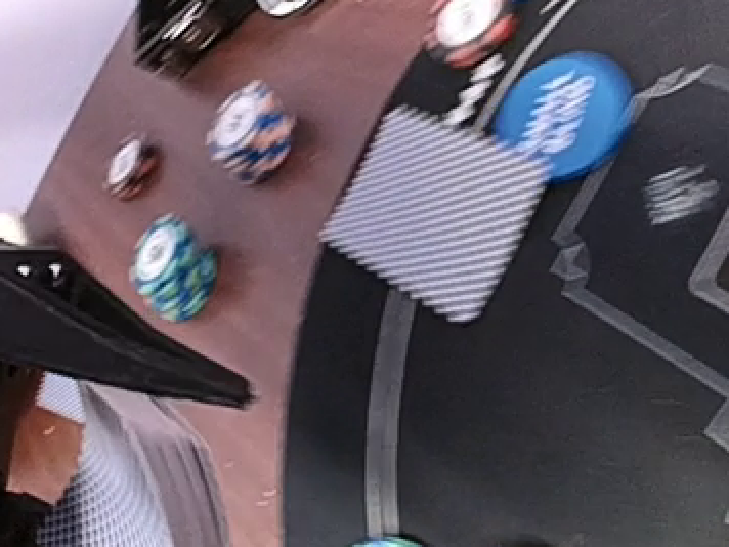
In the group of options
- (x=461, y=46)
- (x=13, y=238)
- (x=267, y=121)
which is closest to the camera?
(x=461, y=46)

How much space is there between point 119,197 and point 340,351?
0.751ft

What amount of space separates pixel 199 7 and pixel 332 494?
0.284 meters

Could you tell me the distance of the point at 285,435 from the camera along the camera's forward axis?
0.271 meters

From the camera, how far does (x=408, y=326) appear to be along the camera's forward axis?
9.90 inches

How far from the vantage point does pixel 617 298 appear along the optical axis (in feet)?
0.673

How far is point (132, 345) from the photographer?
15.9 cm

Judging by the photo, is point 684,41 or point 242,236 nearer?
point 684,41

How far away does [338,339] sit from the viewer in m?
0.270

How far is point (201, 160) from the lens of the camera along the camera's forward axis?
1.237 ft

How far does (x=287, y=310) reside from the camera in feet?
0.973

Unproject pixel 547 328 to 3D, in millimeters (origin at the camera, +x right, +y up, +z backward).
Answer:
(58, -18, -217)

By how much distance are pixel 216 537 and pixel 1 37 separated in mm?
535

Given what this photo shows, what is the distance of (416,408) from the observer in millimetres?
238

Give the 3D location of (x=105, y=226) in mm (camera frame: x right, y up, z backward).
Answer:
(-166, 30, -425)

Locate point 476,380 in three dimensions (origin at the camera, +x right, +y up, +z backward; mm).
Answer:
(37, -35, -227)

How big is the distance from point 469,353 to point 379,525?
0.067m

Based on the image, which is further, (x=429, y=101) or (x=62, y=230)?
(x=62, y=230)

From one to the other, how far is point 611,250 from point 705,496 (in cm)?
8.1

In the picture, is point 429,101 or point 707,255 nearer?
point 707,255

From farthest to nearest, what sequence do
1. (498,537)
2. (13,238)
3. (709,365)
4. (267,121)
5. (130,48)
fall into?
(130,48), (13,238), (267,121), (498,537), (709,365)

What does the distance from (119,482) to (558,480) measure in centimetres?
12.5

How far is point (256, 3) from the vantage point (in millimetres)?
388
